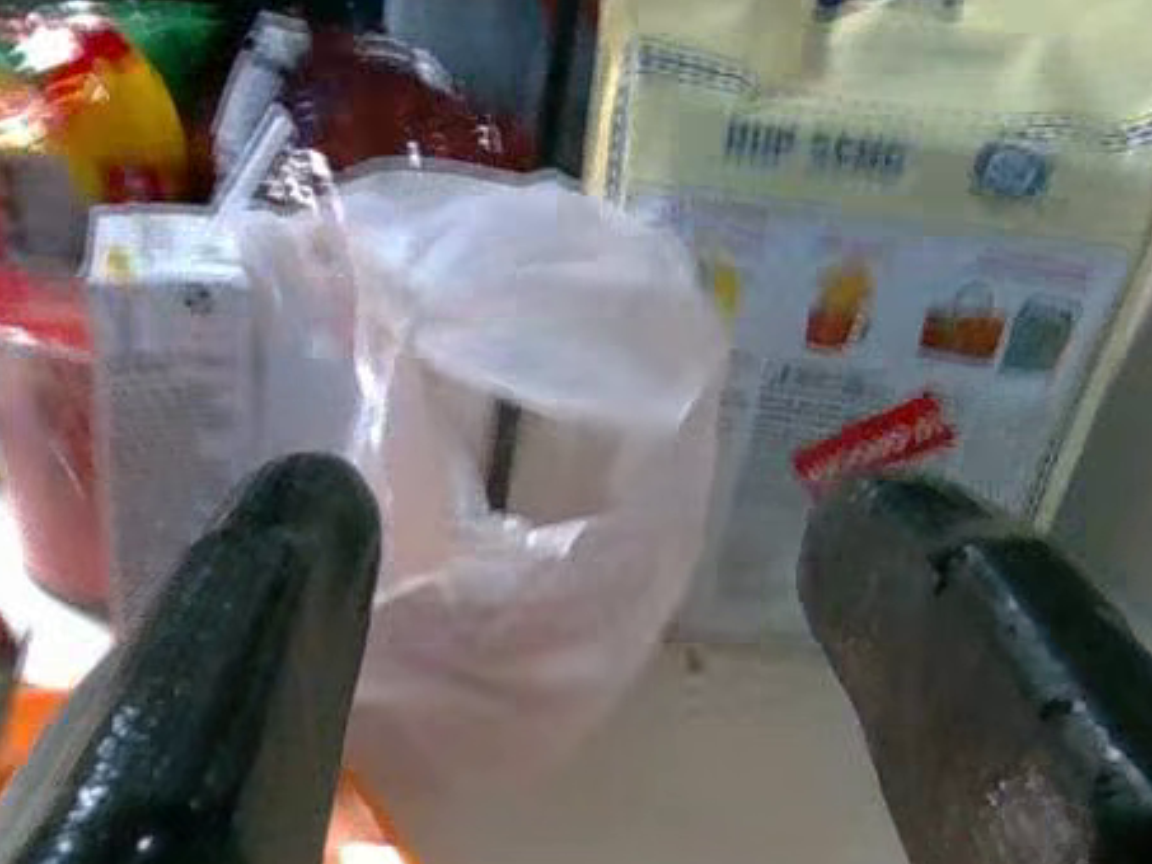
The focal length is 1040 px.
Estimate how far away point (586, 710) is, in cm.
22.1
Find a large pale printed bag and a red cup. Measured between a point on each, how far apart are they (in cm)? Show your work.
Large pale printed bag: at (367, 331), depth ≈ 17.7 cm
Red cup: at (26, 318), depth ≈ 28.3 cm
Offset in the image plane ≈ 10.9 cm
Depth offset = 28.3 - 17.7 = 10.6 cm
Distance = √(offset in the image plane² + depth offset²) = √(10.9² + 10.6²) = 15.2 cm
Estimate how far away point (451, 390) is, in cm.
18.4
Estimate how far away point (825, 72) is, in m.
0.263
